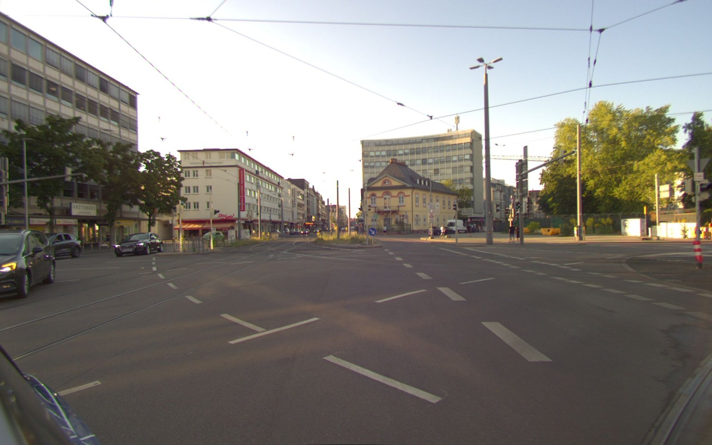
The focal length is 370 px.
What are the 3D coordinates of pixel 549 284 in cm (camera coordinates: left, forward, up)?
(-455, 845, -140)

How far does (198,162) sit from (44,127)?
37910 millimetres

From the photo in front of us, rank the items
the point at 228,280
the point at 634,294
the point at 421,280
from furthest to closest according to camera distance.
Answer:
the point at 228,280, the point at 421,280, the point at 634,294

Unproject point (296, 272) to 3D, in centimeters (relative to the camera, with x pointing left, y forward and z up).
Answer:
(179, 1216, -163)

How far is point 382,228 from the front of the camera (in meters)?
73.0

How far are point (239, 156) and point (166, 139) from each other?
183 ft

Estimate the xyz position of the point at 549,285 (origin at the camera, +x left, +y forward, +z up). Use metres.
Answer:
(-4.48, 8.35, -1.41)

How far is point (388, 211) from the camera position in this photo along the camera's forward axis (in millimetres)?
71753

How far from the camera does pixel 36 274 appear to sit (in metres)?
10.0

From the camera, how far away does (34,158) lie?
2922 cm

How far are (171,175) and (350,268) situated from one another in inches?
1513

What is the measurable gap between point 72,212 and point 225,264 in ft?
95.3

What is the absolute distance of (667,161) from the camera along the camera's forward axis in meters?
50.8

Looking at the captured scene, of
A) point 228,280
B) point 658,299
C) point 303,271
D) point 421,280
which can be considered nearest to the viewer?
point 658,299

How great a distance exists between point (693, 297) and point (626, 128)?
6442cm

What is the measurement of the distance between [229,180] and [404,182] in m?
33.0

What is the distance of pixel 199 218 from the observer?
6677 centimetres

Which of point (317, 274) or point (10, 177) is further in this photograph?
point (10, 177)

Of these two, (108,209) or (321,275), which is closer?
(321,275)

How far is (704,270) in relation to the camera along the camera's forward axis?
10238mm

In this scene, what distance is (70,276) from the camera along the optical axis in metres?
13.1

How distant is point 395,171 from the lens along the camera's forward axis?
250ft

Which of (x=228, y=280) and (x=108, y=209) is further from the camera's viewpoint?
(x=108, y=209)
